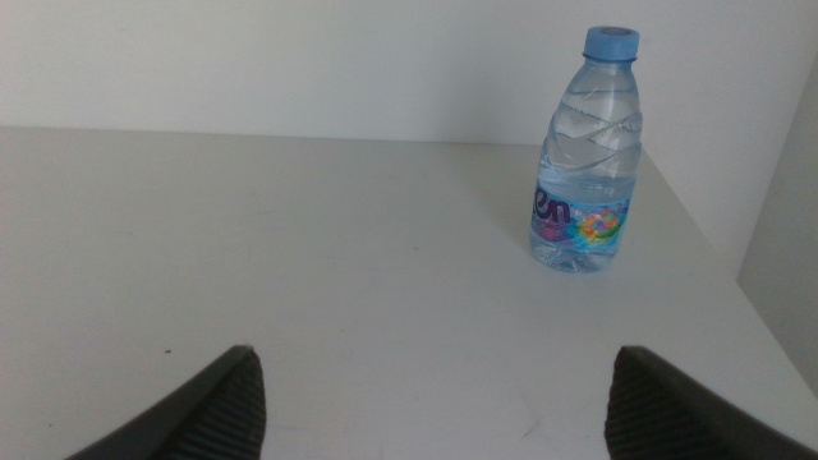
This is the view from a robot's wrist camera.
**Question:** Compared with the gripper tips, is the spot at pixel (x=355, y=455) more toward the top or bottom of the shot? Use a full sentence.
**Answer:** The spot at pixel (x=355, y=455) is closer to the bottom edge than the gripper tips.

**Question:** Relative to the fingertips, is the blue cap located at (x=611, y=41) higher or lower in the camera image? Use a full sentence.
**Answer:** The blue cap located at (x=611, y=41) is higher in the camera image.

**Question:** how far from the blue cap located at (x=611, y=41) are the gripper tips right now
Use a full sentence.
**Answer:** The gap between the jaw tips and the blue cap located at (x=611, y=41) is about 290 millimeters.

